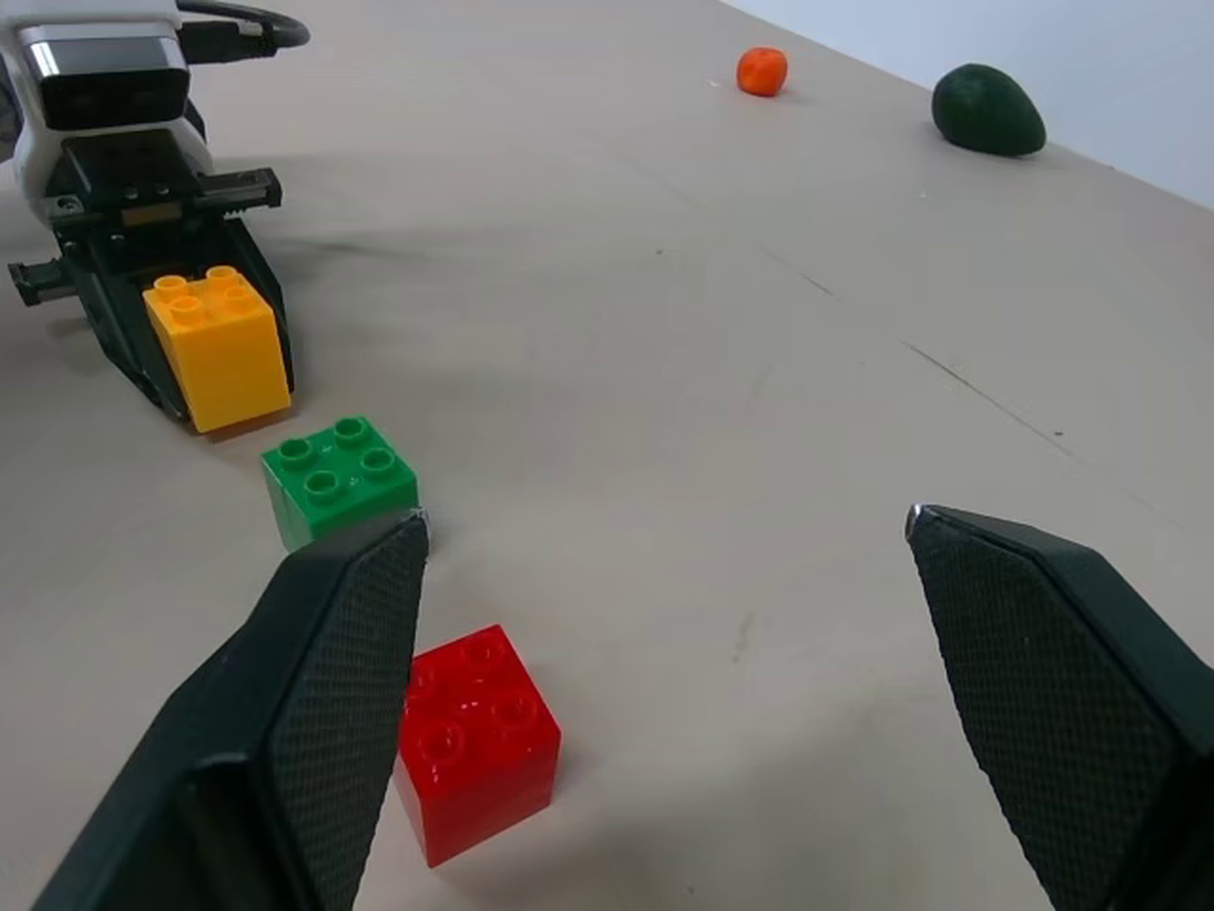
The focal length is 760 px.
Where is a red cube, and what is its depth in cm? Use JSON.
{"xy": [475, 743], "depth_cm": 14.5}
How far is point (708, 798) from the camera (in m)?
0.174
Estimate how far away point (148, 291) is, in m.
0.227
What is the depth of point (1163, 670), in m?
0.062
